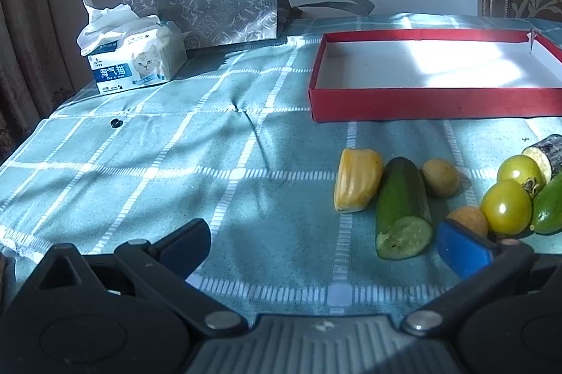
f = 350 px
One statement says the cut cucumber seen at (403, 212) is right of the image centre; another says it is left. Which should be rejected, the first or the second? The second.
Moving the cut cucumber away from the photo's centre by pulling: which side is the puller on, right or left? Right.
